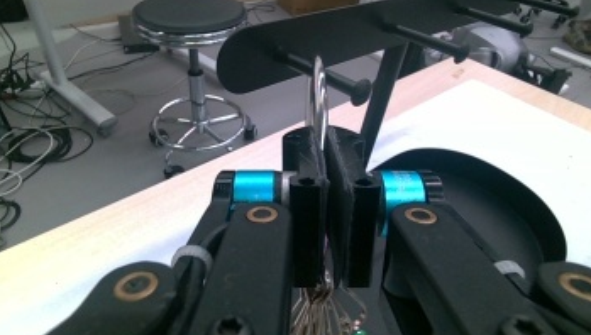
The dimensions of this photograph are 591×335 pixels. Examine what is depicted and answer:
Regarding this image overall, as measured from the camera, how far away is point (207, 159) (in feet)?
4.140

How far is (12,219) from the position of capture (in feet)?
3.365

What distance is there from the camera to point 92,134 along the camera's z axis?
1329 mm

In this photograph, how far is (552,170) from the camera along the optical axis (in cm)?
40.1

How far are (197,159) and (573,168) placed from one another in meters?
1.071

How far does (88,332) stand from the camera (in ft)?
0.163

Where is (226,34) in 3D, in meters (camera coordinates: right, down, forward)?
(-0.180, -0.343, 0.933)

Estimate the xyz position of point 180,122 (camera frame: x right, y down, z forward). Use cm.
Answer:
(-44.3, -17.3, 139.7)

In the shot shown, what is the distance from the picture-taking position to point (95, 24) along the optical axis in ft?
6.670

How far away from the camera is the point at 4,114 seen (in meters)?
1.283

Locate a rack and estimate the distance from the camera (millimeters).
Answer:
(370, 29), 166 millimeters

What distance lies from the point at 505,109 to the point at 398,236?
50.3cm

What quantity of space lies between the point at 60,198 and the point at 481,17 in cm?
123.1

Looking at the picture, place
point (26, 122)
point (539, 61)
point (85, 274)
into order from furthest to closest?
point (539, 61), point (26, 122), point (85, 274)

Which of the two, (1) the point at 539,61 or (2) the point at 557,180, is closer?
(2) the point at 557,180

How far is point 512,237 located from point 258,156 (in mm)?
251

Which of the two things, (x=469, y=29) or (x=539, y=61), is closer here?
(x=469, y=29)

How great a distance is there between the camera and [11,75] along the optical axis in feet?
4.861

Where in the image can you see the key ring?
(319, 95)
